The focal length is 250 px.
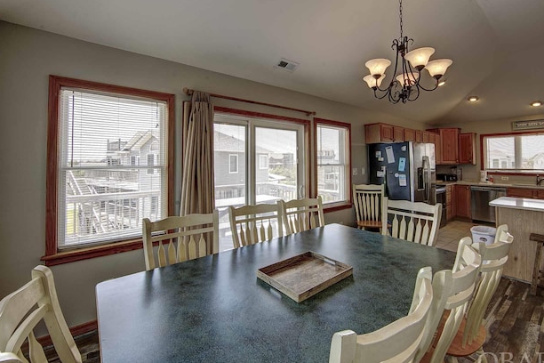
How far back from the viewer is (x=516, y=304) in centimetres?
239

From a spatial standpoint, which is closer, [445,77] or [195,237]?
[195,237]

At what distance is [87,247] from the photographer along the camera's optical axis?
212 centimetres

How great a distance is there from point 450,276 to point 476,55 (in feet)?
15.7

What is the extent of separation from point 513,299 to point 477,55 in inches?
141

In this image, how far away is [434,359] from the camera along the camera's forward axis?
82 centimetres

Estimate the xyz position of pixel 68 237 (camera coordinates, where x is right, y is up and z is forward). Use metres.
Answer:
(-1.71, -0.47, 2.07)

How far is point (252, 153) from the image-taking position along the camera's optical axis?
3.19 meters

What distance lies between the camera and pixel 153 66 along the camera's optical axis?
2.43 metres

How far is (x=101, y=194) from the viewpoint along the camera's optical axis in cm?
222

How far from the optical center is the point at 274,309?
3.24 ft

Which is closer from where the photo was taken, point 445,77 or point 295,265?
point 295,265

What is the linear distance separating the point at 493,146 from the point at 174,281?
771 centimetres

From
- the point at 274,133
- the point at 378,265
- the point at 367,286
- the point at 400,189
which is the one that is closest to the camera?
the point at 367,286

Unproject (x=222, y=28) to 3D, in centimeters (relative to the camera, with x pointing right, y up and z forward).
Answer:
(-46, 143, 234)

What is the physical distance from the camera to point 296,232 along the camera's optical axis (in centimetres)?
218

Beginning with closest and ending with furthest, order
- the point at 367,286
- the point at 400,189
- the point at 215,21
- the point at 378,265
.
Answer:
1. the point at 367,286
2. the point at 378,265
3. the point at 215,21
4. the point at 400,189

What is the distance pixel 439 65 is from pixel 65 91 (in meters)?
3.16

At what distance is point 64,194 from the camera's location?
206cm

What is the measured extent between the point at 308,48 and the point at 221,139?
4.76 ft

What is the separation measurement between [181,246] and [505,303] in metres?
3.09

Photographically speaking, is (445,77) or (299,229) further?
(445,77)

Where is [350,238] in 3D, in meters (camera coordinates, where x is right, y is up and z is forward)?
(0.61, -0.44, 1.90)
